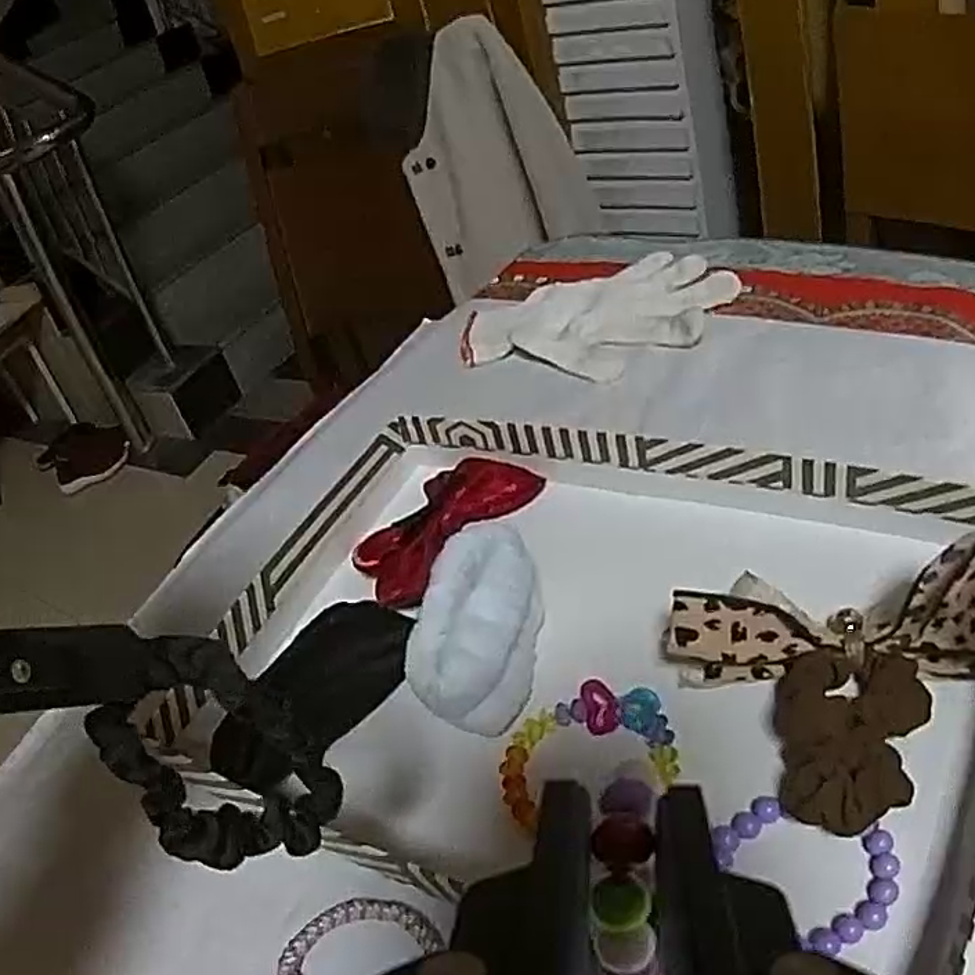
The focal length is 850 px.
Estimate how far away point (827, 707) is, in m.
0.28
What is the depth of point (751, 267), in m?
0.59
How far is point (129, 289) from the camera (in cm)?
195.3
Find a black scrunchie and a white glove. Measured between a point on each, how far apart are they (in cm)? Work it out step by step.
Black scrunchie: pixel (217, 773), depth ≈ 31.2 cm
White glove: pixel (603, 314), depth ≈ 55.3 cm
Offset in the image plane ≈ 30.3 cm
Depth offset = 55.3 - 31.2 = 24.1 cm
Straight-line distance = sqrt(offset in the image plane^2 + depth offset^2) = sqrt(30.3^2 + 24.1^2) = 38.7 cm
